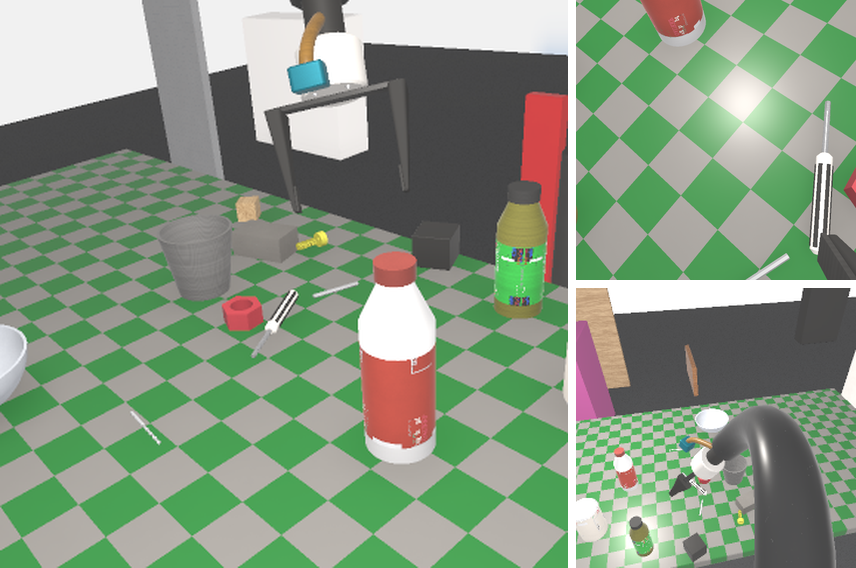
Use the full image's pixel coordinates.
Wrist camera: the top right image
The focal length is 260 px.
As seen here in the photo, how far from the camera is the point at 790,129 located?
0.781 feet

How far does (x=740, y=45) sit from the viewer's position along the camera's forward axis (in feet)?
0.90

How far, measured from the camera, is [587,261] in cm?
23.1

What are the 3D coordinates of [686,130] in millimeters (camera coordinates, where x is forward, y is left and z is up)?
(254, 30, 9)

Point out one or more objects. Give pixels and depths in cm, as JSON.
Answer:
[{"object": "screwdriver", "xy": [822, 188], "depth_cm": 20.6}]

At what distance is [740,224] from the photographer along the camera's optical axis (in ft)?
0.72

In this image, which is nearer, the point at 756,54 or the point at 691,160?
the point at 691,160

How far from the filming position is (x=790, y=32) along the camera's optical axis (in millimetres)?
268

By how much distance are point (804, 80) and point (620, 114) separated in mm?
189

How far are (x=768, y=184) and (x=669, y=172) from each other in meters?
0.09

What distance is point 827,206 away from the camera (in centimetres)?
20.2

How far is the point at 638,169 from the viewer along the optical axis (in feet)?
0.82

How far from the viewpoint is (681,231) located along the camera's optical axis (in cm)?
22.6

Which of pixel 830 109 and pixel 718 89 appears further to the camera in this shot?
pixel 718 89

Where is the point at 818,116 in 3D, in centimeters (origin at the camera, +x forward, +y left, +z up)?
(23.7, -9.3, 2.1)

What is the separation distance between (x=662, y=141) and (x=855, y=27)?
22.1 centimetres

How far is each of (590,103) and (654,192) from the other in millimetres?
126
